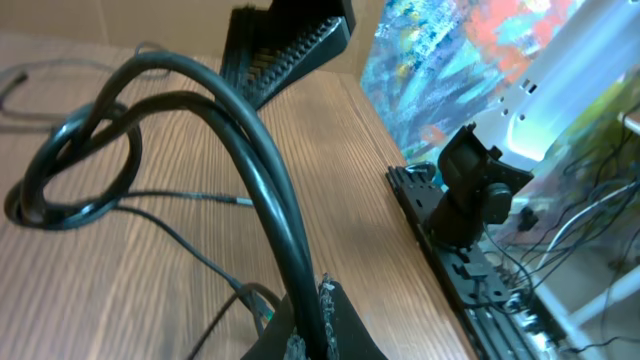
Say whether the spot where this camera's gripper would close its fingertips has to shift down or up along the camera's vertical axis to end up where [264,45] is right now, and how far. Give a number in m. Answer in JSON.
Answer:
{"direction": "up", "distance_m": 0.103}

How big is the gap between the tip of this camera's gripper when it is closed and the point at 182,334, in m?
0.264

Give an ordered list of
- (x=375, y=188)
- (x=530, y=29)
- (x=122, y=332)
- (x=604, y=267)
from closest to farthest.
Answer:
(x=122, y=332)
(x=375, y=188)
(x=530, y=29)
(x=604, y=267)

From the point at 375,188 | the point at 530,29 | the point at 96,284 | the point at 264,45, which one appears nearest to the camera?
the point at 264,45

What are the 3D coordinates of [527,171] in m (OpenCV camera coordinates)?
(0.209, -0.009, 0.327)

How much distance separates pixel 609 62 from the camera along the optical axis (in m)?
0.262

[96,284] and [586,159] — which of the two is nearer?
[96,284]

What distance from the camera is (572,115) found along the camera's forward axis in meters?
0.293

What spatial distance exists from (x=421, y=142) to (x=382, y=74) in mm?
314

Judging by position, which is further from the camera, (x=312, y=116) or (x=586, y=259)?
(x=586, y=259)

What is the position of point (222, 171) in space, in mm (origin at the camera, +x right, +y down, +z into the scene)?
(-143, -13, 473)

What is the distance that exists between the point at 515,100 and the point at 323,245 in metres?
0.263

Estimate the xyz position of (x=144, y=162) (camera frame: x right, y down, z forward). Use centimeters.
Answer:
(-24.8, -2.5, 45.4)

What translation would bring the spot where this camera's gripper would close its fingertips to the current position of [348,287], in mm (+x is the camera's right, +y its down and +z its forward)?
(32, 89, 278)

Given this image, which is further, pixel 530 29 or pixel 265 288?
pixel 530 29

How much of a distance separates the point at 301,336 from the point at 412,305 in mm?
342

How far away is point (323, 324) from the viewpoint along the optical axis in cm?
7.3

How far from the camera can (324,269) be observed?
1.261 ft

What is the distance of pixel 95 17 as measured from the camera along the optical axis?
65.7 cm

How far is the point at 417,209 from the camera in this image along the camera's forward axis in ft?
1.511

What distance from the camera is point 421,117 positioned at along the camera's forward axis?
102.1cm

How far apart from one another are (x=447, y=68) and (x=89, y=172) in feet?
2.906

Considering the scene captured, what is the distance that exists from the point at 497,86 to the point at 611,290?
1.047m

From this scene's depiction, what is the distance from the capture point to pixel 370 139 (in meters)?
0.627

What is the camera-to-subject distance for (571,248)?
1524 mm

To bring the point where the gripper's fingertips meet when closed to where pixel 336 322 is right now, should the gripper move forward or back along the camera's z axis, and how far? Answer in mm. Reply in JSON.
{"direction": "back", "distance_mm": 27}

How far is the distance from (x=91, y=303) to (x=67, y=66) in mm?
508
